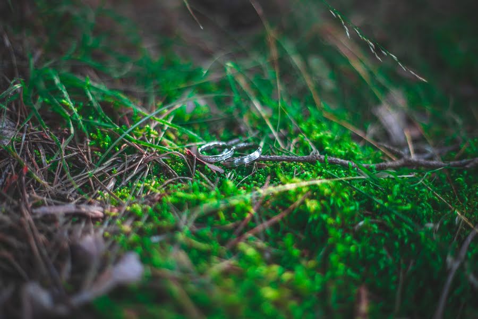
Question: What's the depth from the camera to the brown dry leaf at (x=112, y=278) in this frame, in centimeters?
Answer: 10.9

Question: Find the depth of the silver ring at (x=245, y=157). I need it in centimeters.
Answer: 17.0

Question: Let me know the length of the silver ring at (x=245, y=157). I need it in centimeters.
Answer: 2.2

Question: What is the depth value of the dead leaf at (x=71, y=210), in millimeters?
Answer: 138

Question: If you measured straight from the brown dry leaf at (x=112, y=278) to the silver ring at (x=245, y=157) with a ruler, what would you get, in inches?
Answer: 3.4

